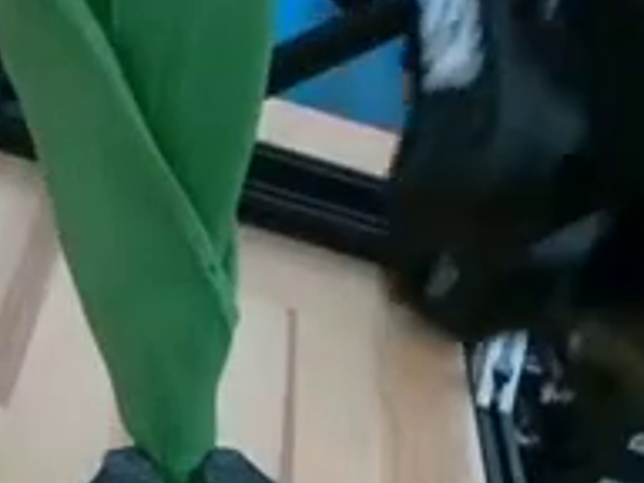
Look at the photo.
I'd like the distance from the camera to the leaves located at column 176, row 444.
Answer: That's 4.1 inches.
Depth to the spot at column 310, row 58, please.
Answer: Around 24.7 inches.
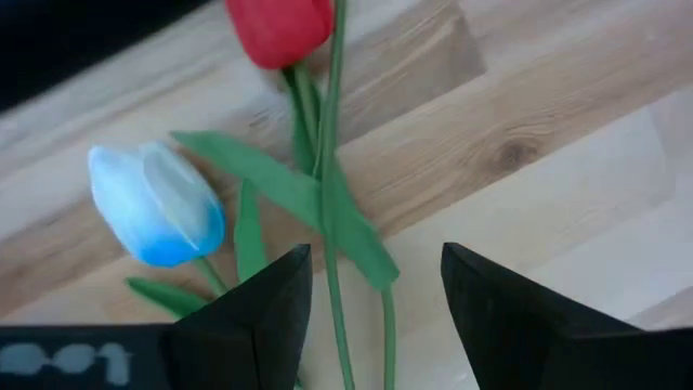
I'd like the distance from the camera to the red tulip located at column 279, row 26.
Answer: That's 4.5 inches.
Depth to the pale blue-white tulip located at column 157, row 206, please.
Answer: Around 4.5 inches.
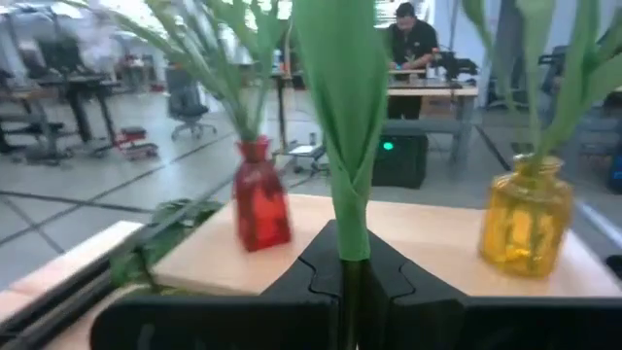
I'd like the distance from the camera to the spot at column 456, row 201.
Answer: That's 100.0 inches.
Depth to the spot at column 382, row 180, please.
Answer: Around 113.5 inches.
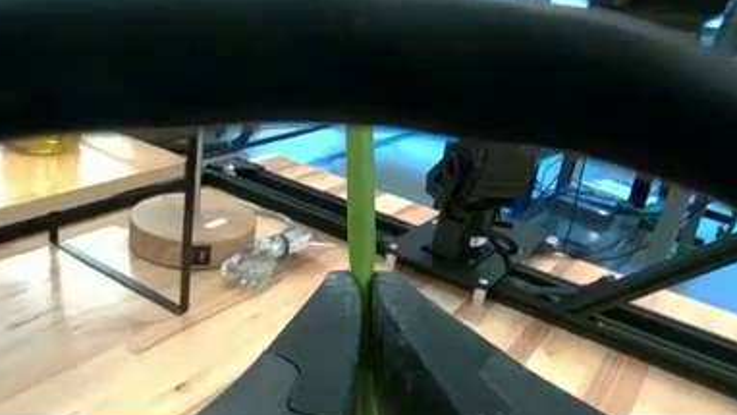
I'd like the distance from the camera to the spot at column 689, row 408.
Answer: That's 21.8 inches.
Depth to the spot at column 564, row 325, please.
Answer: Around 25.2 inches.
